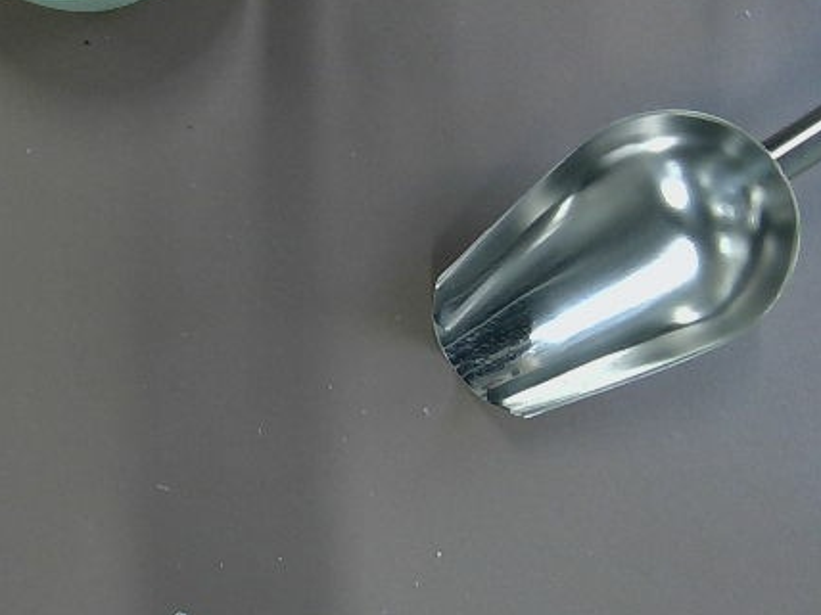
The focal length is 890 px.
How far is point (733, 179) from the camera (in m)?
0.350
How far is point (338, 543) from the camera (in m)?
0.393
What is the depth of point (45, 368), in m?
0.413
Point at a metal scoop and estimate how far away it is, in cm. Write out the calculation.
Location: (655, 244)
Opposite edges: (644, 113), (733, 335)
Size in the image = √((733 - 644)² + (335 - 113)²) = 239 px
True size ≈ 9.5 cm
Distance = focal length × true size / size in the image = 890 × 9.5 / 239 = 35.4 cm
